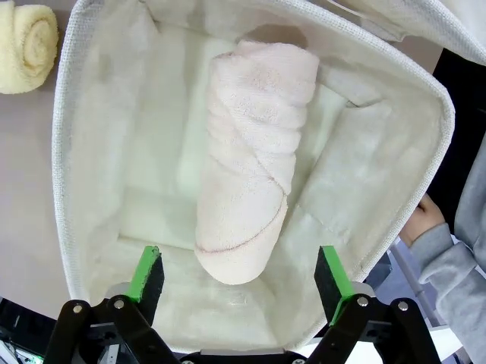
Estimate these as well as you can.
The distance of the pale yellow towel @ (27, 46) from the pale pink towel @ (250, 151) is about 18.7 centimeters.
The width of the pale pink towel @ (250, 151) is 6.5 centimeters.
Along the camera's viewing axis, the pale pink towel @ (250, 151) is 18.2 centimeters out.
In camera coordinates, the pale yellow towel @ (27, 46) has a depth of 13.8 centimeters.
